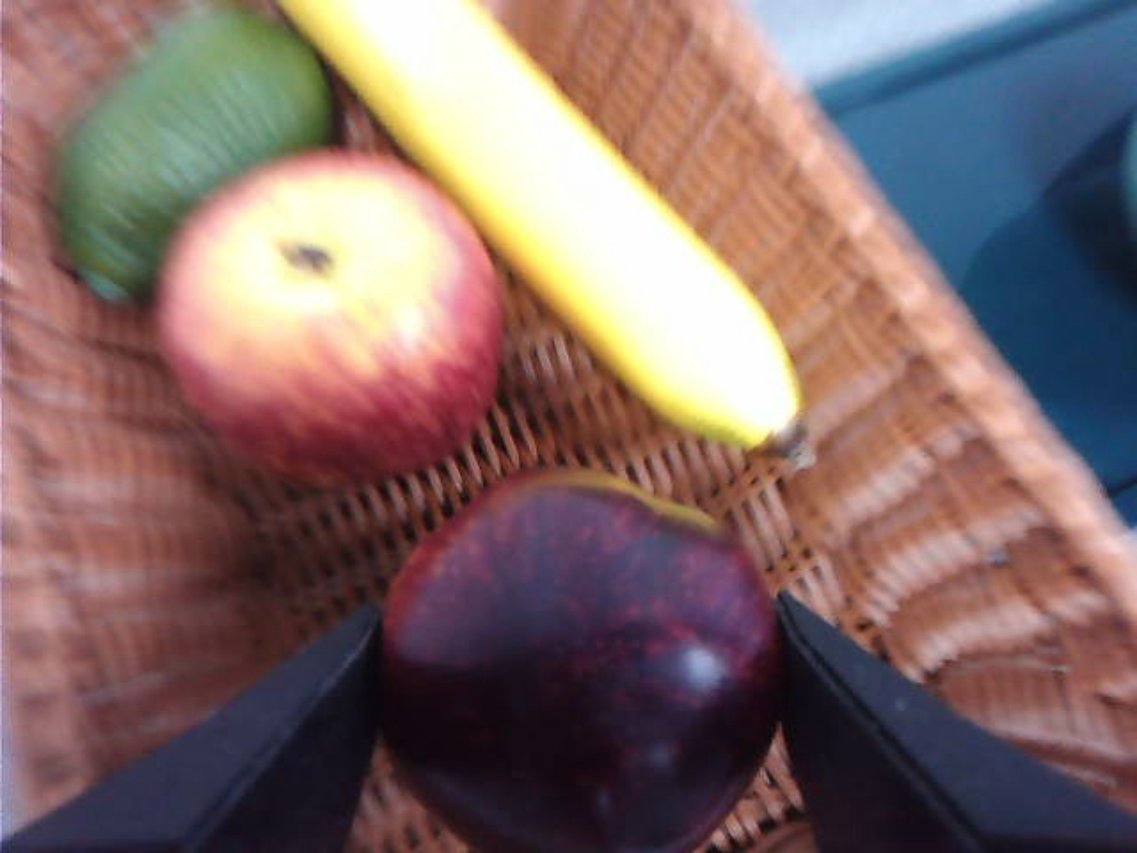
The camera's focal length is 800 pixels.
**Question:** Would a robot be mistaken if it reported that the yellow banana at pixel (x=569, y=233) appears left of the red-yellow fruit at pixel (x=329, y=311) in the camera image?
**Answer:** yes

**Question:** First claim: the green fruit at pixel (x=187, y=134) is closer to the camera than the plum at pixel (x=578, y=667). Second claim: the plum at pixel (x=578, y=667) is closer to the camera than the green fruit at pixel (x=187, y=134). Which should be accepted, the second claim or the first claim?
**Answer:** the second claim

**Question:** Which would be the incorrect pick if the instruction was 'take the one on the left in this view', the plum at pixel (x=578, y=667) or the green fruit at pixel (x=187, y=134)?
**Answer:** the plum

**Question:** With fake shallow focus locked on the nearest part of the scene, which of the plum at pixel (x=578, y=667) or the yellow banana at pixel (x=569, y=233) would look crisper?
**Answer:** the plum

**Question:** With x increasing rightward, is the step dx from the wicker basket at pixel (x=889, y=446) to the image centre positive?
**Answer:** no

